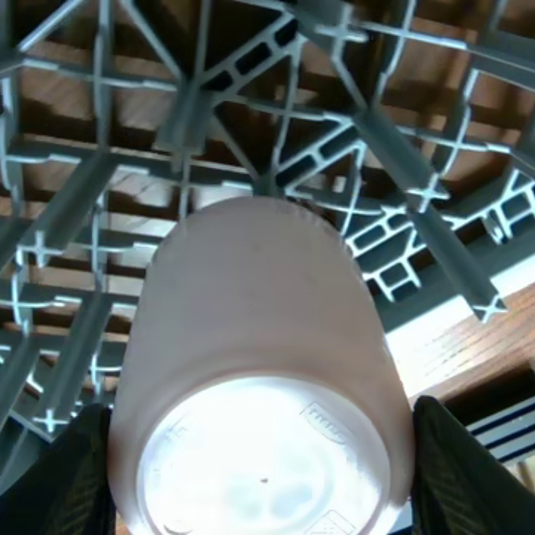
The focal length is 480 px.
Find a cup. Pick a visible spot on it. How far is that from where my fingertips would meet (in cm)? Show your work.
Where the fingertips would meet: at (270, 442), depth ≈ 9.5 cm
Cup: at (254, 373), depth ≈ 7.2 cm
Ahead = object depth - fingertip depth = 7.2 - 9.5 = -2.3 cm
Right of the fingertips ≈ -0.2 cm
Down from the fingertips ≈ -1.9 cm
Distance = √(ahead² + right² + down²) = √((-2.3)² + (-0.2)² + (-1.9)²) = 3.0 cm
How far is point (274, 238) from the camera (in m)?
0.095
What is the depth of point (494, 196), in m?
0.230
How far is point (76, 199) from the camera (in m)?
0.166
